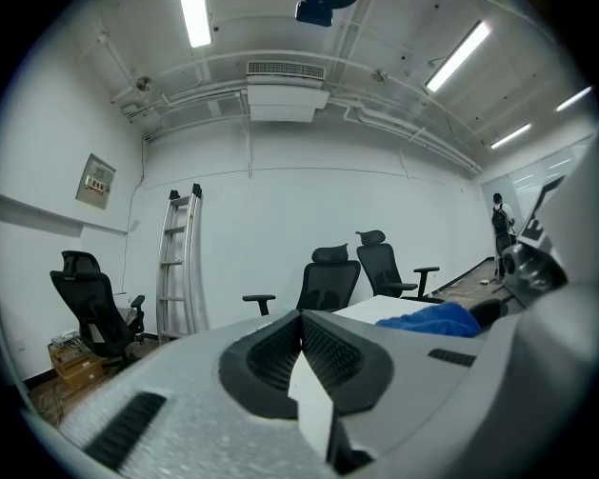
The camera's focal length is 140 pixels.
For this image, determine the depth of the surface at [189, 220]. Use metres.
1.340 metres
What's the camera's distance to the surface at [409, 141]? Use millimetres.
2389 millimetres
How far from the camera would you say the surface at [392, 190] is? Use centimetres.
205.9 centimetres
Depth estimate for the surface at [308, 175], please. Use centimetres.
188.3 centimetres
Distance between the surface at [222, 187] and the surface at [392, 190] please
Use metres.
2.596 metres
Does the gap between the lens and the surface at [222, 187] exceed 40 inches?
yes
